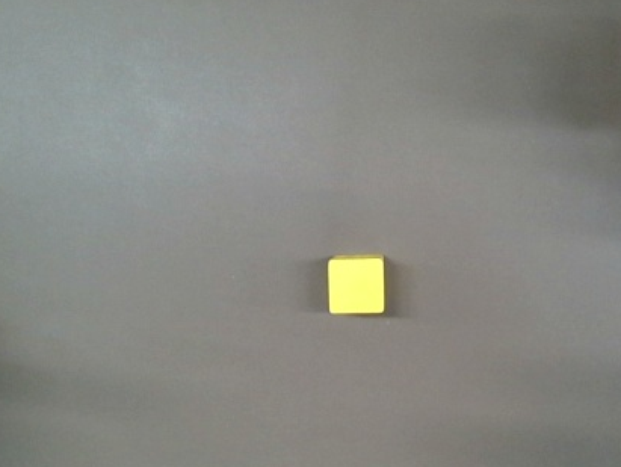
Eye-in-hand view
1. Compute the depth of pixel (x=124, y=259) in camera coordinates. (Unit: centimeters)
Roughly 61.0 centimeters.
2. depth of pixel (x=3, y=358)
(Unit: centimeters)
Roughly 63.5 centimeters.
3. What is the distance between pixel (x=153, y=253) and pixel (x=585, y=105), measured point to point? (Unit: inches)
Roughly 17.5 inches.
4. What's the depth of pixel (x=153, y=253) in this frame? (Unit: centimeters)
Roughly 60.6 centimeters.
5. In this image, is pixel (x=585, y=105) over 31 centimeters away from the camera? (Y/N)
Y.
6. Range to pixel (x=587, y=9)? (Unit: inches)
Roughly 21.1 inches.
